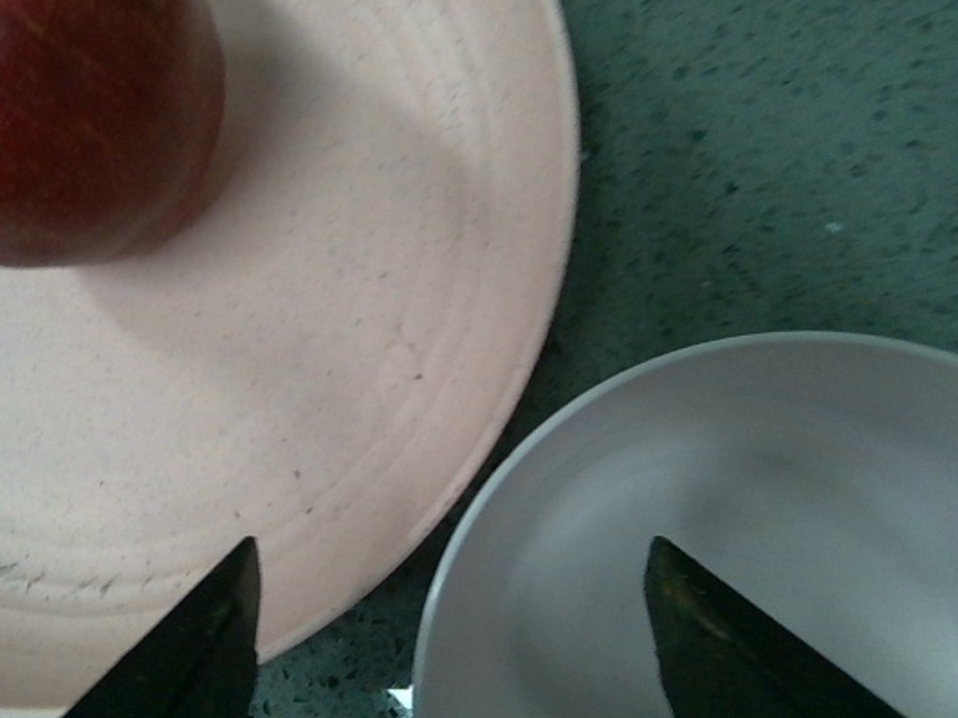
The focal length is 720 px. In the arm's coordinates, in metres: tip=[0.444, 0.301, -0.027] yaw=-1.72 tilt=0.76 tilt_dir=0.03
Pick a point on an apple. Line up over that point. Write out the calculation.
Apple: at (22, 100)
Going straight down, the gripper lands at: (444, 555)
Error right in the image ≈ -0.064 m
Error up in the image ≈ 0.067 m
Image right, in the arm's axes = (cos(yaw), sin(yaw)) = (cos(-1.72), sin(-1.72)) = (-0.149, -0.989)
Image up, in the arm's axes = (-sin(yaw), cos(yaw)) = (0.989, -0.149)
Move = error right * image right + error up * image up = -0.064 * (-0.149, -0.989) + 0.067 * (0.989, -0.149) = (0.076, 0.053) m
New position = tip + move = (0.444, 0.301) + (0.076, 0.053) = (0.520, 0.354) m
Length of the move = sqrt(0.076^2 + 0.053^2) = 0.093 m
Lined up already (within 0.02 m)? 0.093 >= 0.02, so no
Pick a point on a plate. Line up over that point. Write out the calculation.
Plate: at (257, 368)
Going straight down, the gripper lands at: (444, 555)
Error right in the image ≈ -0.047 m
Error up in the image ≈ 0.043 m
Image right, in the arm's axes = (cos(yaw), sin(yaw)) = (cos(-1.72), sin(-1.72)) = (-0.149, -0.989)
Image up, in the arm's axes = (-sin(yaw), cos(yaw)) = (0.989, -0.149)
Move = error right * image right + error up * image up = -0.047 * (-0.149, -0.989) + 0.043 * (0.989, -0.149) = (0.050, 0.040) m
New position = tip + move = (0.444, 0.301) + (0.050, 0.040) = (0.494, 0.341) m
Length of the move = sqrt(0.050^2 + 0.040^2) = 0.064 m
Lined up already (within 0.02 m)? 0.064 >= 0.02, so no
